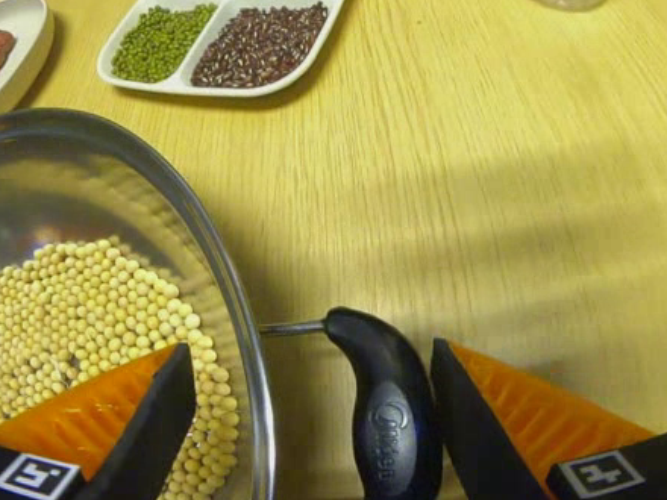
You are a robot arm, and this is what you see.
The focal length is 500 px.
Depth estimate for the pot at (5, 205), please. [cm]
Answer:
Roughly 21.5 cm from the viewpoint.
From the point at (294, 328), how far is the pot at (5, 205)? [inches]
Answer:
Estimated: 6.6 in.
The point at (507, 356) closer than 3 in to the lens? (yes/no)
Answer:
No
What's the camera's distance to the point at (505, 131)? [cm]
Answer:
The depth is 21.1 cm.
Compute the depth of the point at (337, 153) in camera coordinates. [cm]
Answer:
Estimated at 22.7 cm.
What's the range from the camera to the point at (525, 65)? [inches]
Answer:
That's 8.8 in.
